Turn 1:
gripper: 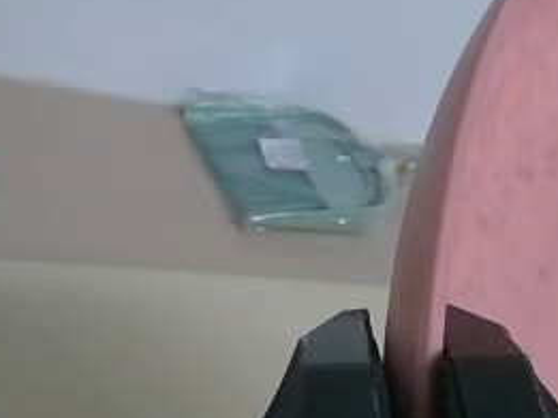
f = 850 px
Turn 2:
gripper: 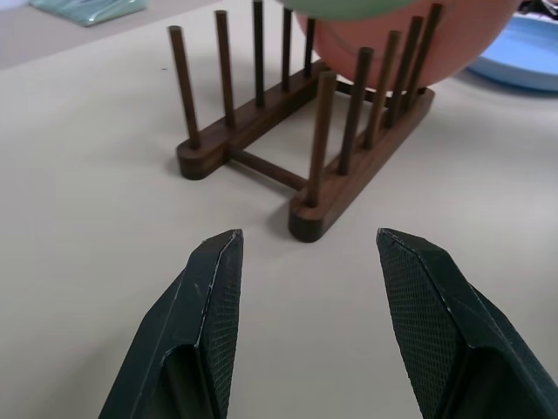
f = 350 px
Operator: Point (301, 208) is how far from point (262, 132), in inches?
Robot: 4.2 inches.
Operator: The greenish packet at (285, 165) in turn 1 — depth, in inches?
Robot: 24.1 inches.
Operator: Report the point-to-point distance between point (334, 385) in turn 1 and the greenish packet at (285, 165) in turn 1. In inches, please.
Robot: 21.2 inches.
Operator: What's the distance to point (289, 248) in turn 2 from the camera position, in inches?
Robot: 8.0 inches.
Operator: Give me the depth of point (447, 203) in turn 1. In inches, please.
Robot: 3.4 inches.
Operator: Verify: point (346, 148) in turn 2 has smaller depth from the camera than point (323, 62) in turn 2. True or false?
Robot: True.
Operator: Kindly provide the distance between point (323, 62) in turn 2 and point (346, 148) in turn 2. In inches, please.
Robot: 6.5 inches.
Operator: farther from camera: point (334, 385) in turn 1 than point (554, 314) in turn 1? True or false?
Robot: False.
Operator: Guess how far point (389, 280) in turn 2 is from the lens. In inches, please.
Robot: 3.8 inches.
